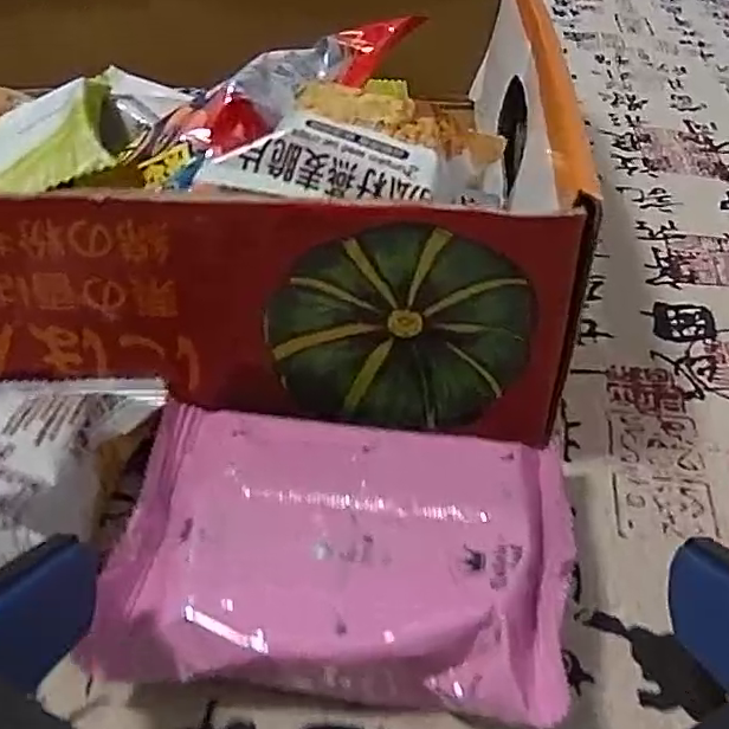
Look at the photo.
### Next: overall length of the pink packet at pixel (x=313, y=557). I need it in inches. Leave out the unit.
3.4

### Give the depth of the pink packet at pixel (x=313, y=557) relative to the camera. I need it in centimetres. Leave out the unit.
16.0

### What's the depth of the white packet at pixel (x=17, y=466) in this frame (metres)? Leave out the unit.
0.166

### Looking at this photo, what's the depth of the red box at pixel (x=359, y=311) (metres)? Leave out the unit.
0.187

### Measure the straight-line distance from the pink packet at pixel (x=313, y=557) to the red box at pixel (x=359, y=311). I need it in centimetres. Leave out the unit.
5.4

